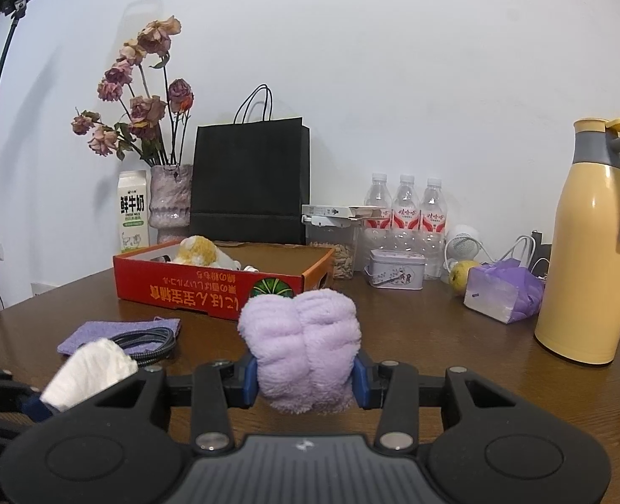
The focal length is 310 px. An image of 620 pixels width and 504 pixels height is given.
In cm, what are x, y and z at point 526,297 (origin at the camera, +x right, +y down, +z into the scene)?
(34.4, 6.4, 40.6)

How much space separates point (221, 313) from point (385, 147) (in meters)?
0.51

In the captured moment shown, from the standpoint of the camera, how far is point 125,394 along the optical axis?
71 mm

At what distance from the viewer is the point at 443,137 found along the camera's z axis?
64.3 centimetres

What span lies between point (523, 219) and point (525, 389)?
1.799ft

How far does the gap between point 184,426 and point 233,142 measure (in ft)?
1.88

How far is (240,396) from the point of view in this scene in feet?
0.29

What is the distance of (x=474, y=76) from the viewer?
1.965 feet

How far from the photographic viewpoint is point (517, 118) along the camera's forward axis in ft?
1.95

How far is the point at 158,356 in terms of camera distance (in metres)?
0.26

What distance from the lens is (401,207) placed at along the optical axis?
25.27 inches

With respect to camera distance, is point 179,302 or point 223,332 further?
point 179,302

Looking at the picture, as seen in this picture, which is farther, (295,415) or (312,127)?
(312,127)

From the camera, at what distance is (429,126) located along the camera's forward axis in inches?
25.41

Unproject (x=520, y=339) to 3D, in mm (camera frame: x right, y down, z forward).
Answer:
(290, 114, 345)

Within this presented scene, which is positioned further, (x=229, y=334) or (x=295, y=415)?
(x=229, y=334)

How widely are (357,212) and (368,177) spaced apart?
156 mm

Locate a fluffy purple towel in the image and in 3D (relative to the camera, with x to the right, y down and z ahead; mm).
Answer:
[302,345], at (-3, 36, 118)
